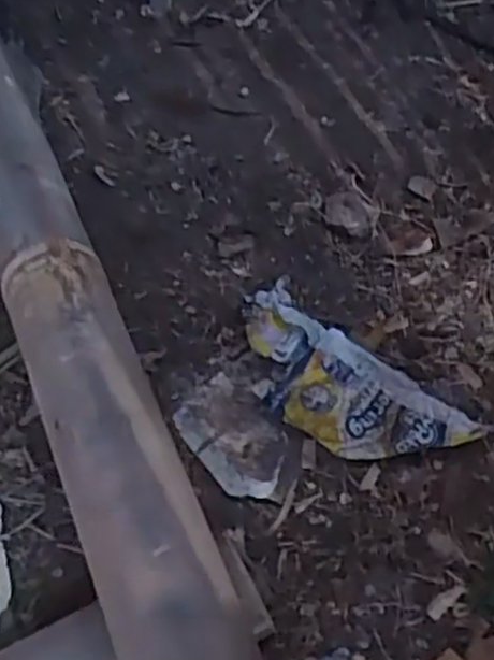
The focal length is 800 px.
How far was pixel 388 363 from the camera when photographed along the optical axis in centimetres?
65.5

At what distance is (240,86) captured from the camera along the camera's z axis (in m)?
0.864

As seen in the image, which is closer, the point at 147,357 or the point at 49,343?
the point at 49,343

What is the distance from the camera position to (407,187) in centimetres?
76.1

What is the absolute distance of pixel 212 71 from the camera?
882 mm

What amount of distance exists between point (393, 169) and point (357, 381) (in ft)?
0.854

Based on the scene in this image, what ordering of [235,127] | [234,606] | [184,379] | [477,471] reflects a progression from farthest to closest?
[235,127]
[184,379]
[477,471]
[234,606]

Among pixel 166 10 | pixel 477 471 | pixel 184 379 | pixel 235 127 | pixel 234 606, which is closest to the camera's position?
pixel 234 606

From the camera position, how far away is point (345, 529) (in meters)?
0.579

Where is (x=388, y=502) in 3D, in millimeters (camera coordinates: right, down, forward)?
(105, 128, 586)

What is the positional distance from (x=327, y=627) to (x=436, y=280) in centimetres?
32.3

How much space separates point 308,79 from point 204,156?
14.5 cm

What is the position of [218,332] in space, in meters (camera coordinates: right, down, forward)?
(-0.023, 0.003, 0.699)

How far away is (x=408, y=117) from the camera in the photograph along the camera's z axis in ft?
2.692

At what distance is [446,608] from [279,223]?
15.01 inches

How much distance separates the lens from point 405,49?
86.8 cm

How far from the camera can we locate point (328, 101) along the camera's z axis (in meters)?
0.826

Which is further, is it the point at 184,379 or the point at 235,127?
the point at 235,127

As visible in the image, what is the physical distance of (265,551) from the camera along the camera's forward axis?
1.910 feet

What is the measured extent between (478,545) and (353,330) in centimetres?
21.3

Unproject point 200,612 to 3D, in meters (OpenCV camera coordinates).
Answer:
(-0.023, 0.144, 0.414)

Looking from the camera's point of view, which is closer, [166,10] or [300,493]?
[300,493]

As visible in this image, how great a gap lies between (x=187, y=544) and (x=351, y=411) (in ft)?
0.690
